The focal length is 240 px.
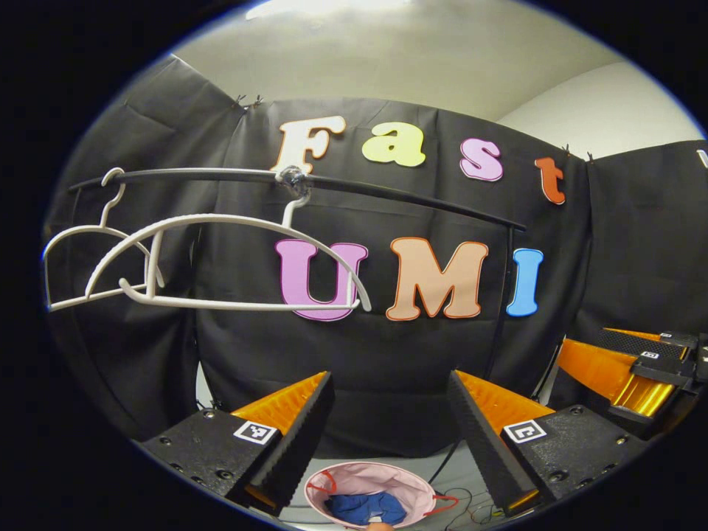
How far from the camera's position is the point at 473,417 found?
0.076m

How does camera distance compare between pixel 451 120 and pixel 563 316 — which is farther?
pixel 451 120

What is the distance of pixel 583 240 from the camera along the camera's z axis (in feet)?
1.992

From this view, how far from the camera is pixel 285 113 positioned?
82.3 cm

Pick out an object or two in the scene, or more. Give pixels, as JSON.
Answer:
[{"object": "pink laundry hamper", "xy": [406, 481]}, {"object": "blue clothes", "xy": [366, 508]}, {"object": "smaller hanger", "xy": [85, 254]}, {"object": "larger hanger", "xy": [229, 259]}, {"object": "black clothes rail", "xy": [391, 187]}]

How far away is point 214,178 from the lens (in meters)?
0.234

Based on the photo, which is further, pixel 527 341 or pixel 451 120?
pixel 451 120

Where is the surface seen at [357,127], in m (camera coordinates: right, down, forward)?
(-0.011, -0.614, 0.781)

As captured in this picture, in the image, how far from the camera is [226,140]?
2.622 feet

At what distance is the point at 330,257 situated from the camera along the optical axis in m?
0.786

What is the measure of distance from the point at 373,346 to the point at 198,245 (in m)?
0.764

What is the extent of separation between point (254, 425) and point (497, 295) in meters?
0.819

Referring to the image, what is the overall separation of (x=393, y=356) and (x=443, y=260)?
1.319ft

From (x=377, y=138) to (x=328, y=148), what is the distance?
0.190 m

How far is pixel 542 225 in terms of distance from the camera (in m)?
0.680

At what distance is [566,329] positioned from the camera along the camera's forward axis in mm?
600

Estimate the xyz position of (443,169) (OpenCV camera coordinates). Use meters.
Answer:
(0.309, -0.395, 0.739)

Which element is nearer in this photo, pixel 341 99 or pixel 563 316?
pixel 563 316
